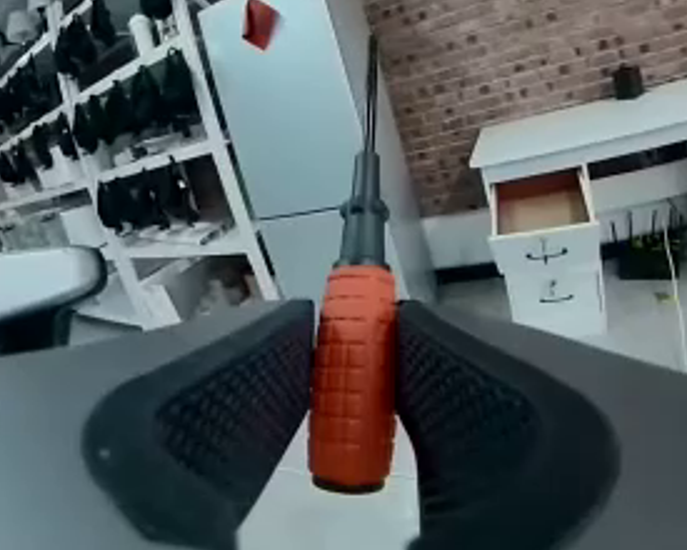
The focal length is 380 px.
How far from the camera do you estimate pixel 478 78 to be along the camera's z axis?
1450 mm

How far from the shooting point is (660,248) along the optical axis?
1.450 meters

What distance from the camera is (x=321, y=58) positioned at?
42.42 inches

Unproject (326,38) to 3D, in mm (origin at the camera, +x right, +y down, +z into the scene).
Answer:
(-65, -735, 1037)

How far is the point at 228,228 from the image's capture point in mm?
1691

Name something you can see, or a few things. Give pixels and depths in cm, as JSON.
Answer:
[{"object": "handle", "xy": [350, 378], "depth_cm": 11.6}]

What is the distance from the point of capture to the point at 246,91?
4.034ft

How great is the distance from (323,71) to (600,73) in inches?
47.23

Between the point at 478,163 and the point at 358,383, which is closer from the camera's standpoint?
the point at 358,383

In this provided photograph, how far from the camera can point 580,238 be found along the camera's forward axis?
953 millimetres

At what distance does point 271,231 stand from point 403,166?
666mm

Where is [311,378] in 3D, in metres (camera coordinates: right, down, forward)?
(-0.010, 0.032, 0.122)

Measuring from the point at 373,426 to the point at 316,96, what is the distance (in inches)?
47.77

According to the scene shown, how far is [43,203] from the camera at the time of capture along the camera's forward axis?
235.2 centimetres

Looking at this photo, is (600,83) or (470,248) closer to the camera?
(600,83)

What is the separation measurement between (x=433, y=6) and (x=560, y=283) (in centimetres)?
127.3

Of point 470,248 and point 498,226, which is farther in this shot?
point 470,248

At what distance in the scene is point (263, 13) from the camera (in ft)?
3.443
